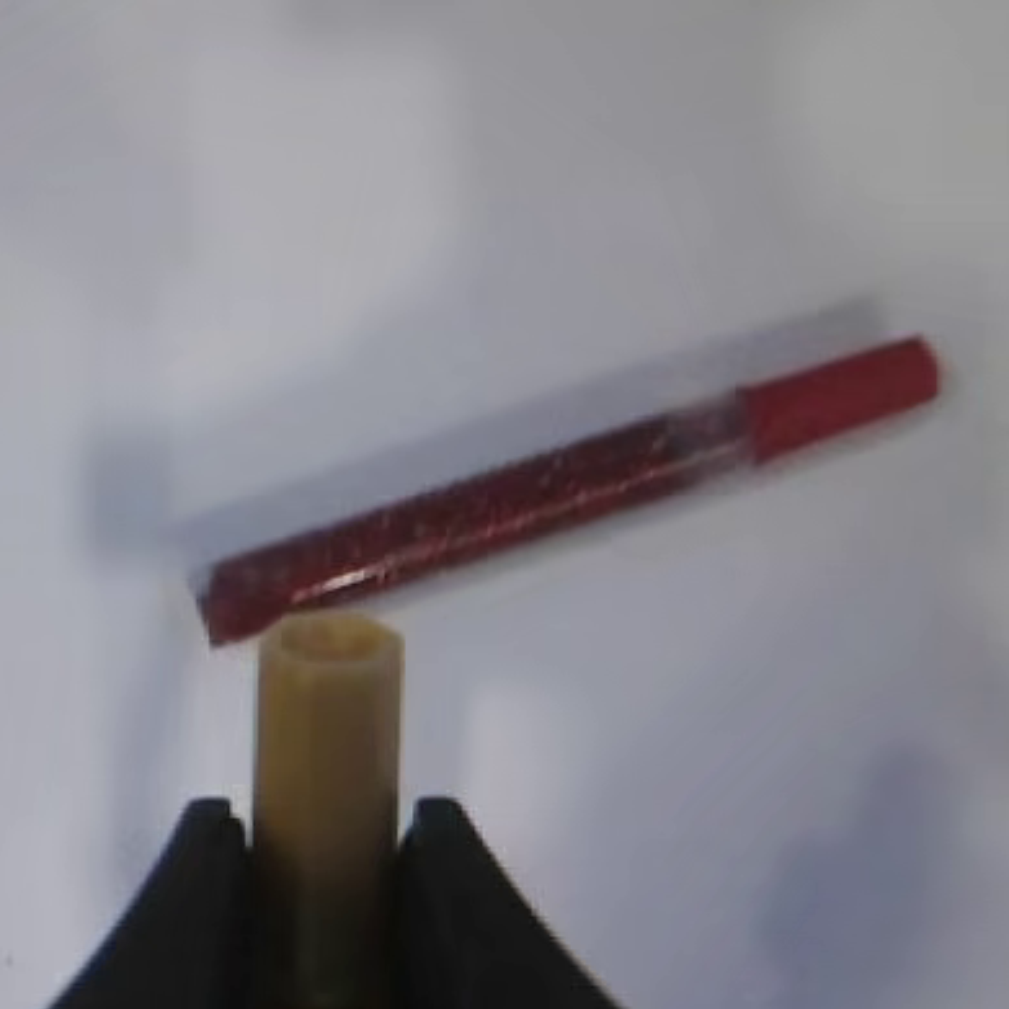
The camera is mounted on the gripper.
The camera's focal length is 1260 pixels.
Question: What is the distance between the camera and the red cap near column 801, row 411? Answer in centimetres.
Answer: Around 21.4 centimetres

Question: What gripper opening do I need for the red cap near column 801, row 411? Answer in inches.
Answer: Around 0.4 inches

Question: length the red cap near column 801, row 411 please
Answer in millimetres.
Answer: Around 33 millimetres

